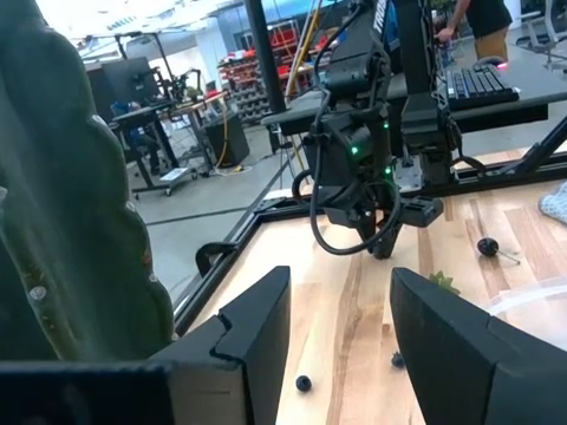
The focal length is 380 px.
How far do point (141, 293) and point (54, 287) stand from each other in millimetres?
41

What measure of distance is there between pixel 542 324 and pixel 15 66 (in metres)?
0.542

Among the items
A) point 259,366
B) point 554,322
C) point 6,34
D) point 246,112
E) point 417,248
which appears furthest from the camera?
point 246,112

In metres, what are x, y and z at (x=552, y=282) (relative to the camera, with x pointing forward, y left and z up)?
(0.472, -0.349, -0.091)

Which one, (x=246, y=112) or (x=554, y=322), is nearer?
(x=554, y=322)

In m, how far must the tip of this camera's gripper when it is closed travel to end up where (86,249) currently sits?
0.132

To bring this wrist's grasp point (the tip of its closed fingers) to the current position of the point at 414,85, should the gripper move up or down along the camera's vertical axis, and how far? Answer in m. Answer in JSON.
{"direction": "up", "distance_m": 0.230}

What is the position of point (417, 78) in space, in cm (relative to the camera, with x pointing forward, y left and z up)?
(61.4, -22.0, 22.0)

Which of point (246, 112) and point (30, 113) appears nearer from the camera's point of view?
point (30, 113)

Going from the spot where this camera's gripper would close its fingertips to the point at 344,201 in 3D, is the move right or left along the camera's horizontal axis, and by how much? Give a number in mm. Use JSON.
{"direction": "right", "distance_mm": 59}

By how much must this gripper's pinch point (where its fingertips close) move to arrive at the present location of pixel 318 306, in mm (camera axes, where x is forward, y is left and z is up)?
(551, -44, -143)

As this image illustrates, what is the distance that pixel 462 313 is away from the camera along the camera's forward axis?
7.3 centimetres

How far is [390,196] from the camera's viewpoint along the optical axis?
19.99 inches

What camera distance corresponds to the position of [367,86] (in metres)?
0.443

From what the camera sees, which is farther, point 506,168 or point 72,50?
point 506,168

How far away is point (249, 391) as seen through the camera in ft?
0.201

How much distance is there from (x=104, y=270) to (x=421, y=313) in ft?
0.519

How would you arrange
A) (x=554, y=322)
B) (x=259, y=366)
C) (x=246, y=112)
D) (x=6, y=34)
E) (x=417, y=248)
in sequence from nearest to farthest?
(x=259, y=366) → (x=6, y=34) → (x=554, y=322) → (x=417, y=248) → (x=246, y=112)

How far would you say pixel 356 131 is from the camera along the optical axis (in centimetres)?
44.9

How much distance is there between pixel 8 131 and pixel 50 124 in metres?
0.015

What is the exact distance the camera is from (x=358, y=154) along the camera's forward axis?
44.5 centimetres

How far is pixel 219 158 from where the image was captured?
5.495 metres

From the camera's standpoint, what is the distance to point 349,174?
0.452 meters

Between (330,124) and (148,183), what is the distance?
16.964 ft

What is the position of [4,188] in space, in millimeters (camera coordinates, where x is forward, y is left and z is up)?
(149, 105, 9)

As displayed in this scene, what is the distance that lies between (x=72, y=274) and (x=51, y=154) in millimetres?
54

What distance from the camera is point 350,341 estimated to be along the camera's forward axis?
557 millimetres
